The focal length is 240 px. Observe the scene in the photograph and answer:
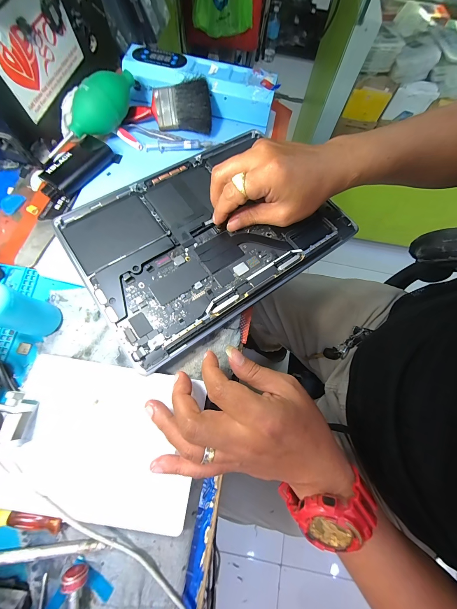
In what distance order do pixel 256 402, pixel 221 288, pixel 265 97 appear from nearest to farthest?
pixel 256 402 → pixel 221 288 → pixel 265 97

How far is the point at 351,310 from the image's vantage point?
1.564 feet

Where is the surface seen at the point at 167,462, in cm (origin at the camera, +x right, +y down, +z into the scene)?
(-4.9, 12.6, 19.2)

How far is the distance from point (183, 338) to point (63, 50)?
0.390 meters

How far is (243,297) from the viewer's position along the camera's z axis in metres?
0.255

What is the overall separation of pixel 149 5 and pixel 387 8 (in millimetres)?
702

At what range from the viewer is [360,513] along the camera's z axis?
7.29 inches

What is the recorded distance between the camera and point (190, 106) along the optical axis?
323 millimetres

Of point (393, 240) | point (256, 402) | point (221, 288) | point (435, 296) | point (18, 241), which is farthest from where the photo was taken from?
point (393, 240)

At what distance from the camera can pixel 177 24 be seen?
1093 mm

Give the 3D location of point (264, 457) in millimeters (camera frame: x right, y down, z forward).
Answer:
(28, 117, 184)

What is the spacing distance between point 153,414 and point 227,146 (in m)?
0.340

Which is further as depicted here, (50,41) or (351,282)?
(351,282)

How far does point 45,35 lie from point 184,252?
0.970 feet

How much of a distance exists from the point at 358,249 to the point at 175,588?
137.4 cm

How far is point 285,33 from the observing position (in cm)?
168.6

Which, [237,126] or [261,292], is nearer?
[261,292]

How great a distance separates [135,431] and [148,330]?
9.2cm

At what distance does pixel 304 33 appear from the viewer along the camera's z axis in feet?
5.414

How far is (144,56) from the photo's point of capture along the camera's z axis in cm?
33.0

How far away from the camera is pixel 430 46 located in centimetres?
63.6

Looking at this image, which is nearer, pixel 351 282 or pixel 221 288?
pixel 221 288

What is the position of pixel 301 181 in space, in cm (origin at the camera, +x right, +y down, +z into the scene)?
(6.8, -11.4, 22.3)
